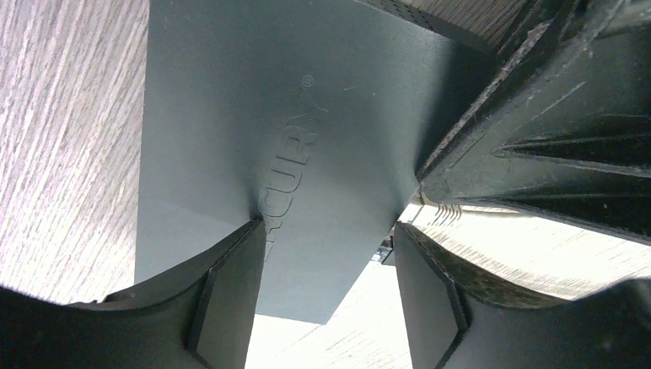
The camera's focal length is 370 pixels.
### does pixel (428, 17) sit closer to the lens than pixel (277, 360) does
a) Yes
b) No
a

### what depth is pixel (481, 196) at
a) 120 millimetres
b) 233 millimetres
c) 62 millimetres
a

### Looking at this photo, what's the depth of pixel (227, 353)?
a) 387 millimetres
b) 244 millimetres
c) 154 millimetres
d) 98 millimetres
d

